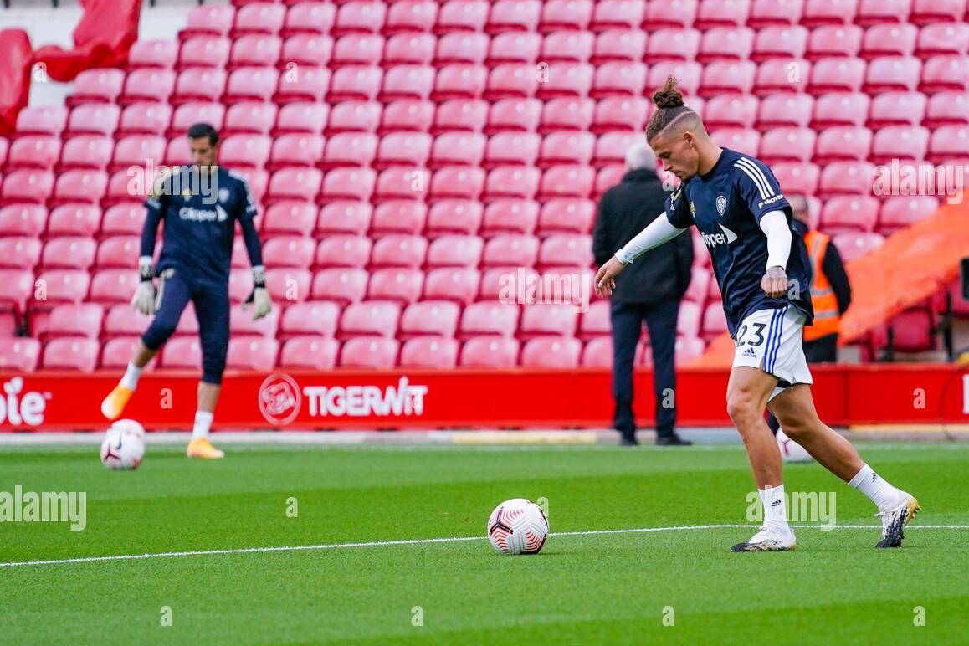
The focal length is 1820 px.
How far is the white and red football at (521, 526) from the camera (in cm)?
782.8
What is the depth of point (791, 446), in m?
13.676
